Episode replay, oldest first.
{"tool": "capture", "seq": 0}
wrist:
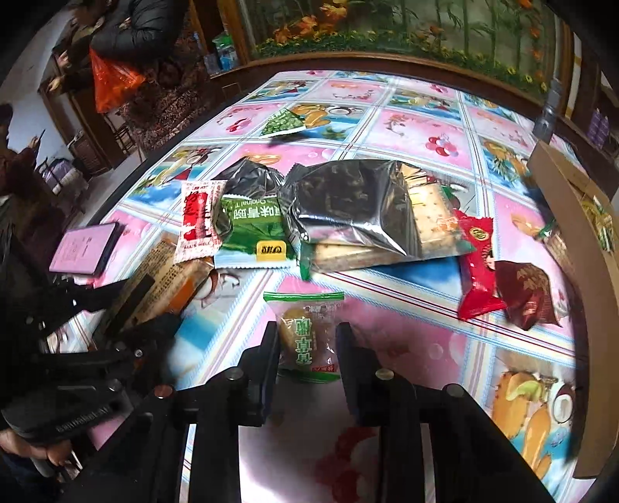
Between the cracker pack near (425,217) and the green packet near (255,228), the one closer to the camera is the cracker pack.
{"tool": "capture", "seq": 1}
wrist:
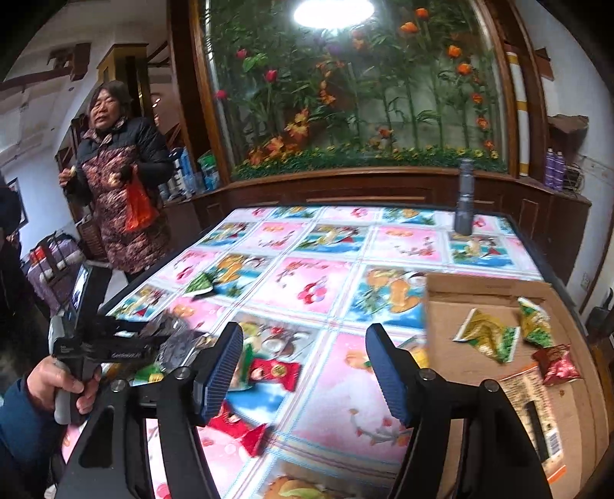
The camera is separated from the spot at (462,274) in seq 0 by 131 mm.
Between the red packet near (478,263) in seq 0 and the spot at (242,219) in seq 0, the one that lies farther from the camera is the spot at (242,219) in seq 0.
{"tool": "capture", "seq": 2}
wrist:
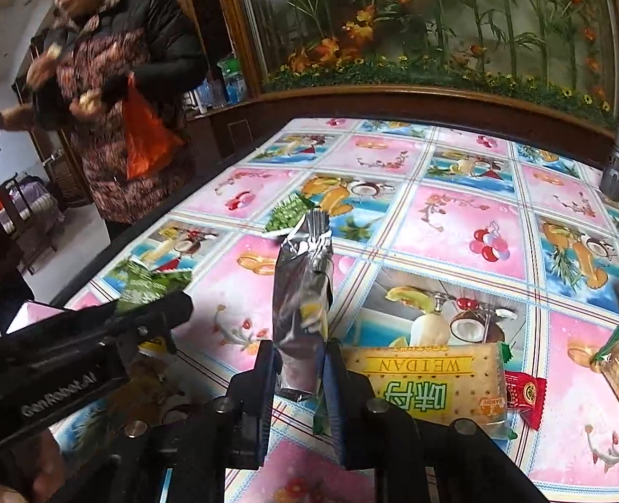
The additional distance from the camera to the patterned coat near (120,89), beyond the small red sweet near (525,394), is 370 mm.
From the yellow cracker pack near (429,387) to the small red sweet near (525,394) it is 64 mm.
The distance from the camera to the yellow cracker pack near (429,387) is 122 mm.
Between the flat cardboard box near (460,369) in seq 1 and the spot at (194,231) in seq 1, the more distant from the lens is the spot at (194,231) in seq 1.
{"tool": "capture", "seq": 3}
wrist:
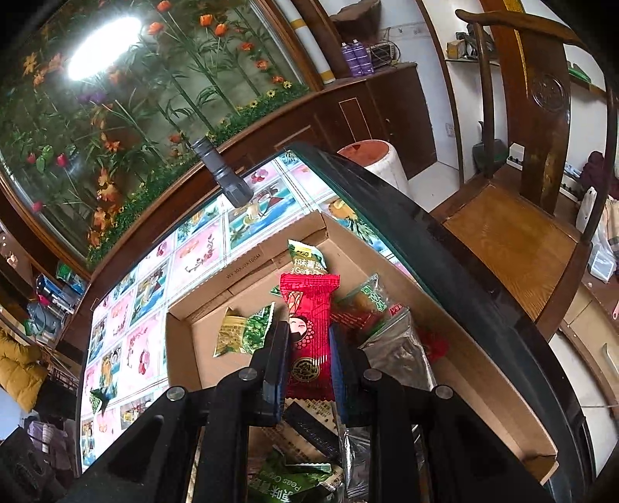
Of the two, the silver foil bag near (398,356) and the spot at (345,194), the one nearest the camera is the silver foil bag near (398,356).
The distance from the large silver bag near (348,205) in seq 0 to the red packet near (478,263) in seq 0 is 87 mm.
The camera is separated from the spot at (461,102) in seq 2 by 935 mm.
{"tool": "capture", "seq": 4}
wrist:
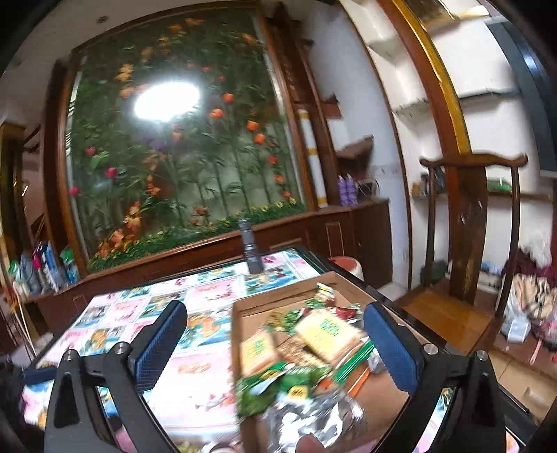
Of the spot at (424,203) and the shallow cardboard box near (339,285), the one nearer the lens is the shallow cardboard box near (339,285).
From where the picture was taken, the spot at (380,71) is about 864 mm away.
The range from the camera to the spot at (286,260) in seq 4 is 634 mm.
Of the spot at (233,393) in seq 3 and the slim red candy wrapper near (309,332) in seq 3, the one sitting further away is the slim red candy wrapper near (309,332) in seq 3.
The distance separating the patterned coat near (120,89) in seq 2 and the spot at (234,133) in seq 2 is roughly 938 mm.
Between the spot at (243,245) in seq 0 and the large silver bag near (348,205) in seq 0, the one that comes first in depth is the large silver bag near (348,205) in seq 0.
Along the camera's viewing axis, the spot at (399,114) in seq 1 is 1005 mm out.
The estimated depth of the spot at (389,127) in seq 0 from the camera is 250 mm.
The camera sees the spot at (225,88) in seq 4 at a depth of 1251 mm.
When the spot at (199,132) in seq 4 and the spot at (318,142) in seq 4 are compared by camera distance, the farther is the spot at (318,142) in seq 4.
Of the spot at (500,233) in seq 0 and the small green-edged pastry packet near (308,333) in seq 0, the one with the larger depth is the spot at (500,233) in seq 0.
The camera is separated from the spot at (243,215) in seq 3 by 406 mm.
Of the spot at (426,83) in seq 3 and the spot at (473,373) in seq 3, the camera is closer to the spot at (473,373) in seq 3.
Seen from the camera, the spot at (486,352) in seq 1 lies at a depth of 165 mm.
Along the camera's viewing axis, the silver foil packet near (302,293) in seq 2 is 117 mm out.
